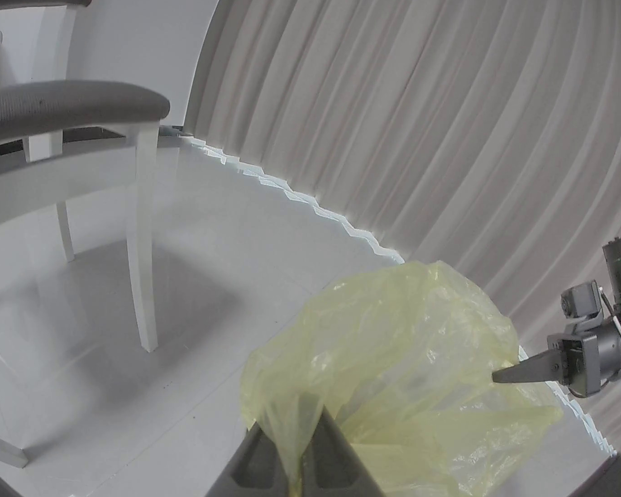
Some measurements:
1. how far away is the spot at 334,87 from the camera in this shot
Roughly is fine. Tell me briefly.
Maybe 1.16 metres.
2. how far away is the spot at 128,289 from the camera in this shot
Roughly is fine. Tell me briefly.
Maybe 0.46 metres.
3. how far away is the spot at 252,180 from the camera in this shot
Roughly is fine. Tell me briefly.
Maybe 1.45 metres.
